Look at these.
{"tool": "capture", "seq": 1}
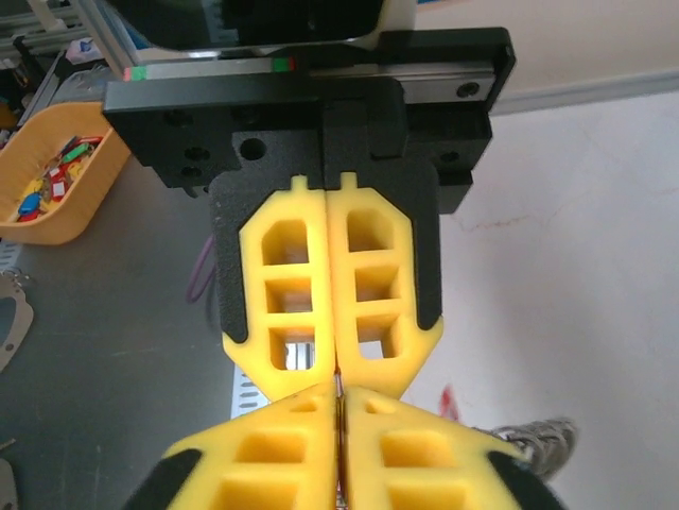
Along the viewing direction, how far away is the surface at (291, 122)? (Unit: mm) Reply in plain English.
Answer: The depth is 102 mm.
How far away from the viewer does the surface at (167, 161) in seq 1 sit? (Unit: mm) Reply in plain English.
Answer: About 114 mm.
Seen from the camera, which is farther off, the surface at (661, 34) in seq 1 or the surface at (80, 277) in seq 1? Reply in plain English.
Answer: It would be the surface at (661, 34) in seq 1.
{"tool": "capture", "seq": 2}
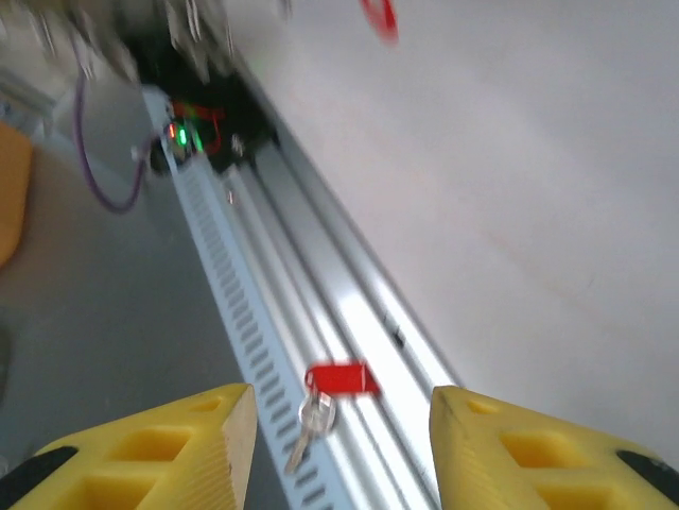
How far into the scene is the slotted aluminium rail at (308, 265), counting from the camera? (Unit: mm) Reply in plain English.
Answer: Estimated at 310 mm.
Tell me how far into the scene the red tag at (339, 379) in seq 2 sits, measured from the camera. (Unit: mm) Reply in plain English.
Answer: 262 mm.
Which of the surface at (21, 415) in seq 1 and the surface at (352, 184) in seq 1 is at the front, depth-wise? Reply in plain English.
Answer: The closer one is the surface at (352, 184) in seq 1.
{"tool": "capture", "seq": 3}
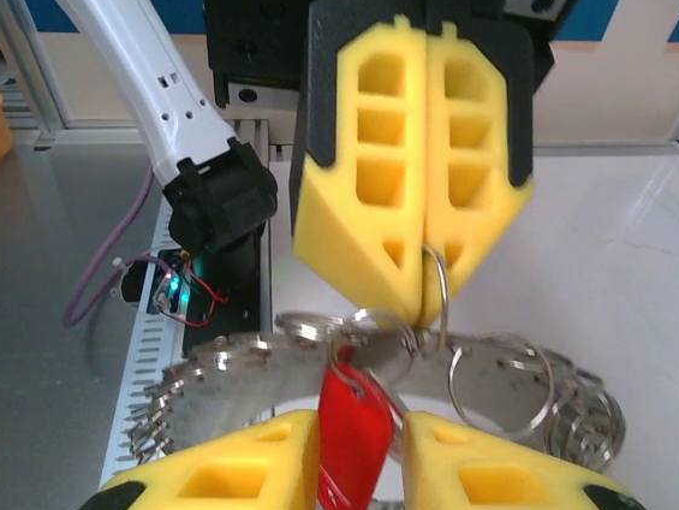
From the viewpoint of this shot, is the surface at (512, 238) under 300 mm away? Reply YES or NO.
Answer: NO.
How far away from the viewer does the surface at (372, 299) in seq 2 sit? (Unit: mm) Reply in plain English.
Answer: 276 mm, roughly.
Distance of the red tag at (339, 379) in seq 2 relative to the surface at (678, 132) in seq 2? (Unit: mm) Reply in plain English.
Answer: The distance is about 237 mm.
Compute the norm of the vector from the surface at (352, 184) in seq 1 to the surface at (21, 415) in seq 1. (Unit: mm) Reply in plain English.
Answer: ~535 mm
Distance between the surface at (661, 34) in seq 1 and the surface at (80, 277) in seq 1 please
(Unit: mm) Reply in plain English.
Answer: About 928 mm apart.
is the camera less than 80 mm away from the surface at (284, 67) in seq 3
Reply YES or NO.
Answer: NO.
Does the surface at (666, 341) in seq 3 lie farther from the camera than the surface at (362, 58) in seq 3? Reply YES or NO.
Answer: YES.
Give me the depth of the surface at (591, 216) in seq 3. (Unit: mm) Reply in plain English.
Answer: Approximately 602 mm.
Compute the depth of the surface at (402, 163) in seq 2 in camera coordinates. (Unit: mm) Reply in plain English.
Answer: 301 mm, roughly.
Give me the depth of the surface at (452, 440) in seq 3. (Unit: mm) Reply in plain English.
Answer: That's 78 mm.
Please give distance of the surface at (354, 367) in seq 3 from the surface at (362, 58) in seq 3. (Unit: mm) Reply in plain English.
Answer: The distance is about 66 mm.
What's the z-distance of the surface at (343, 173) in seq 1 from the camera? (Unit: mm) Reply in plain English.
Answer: The surface at (343, 173) in seq 1 sits about 94 mm away.
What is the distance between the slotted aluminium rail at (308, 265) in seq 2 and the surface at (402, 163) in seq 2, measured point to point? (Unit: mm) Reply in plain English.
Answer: The distance is about 101 mm.
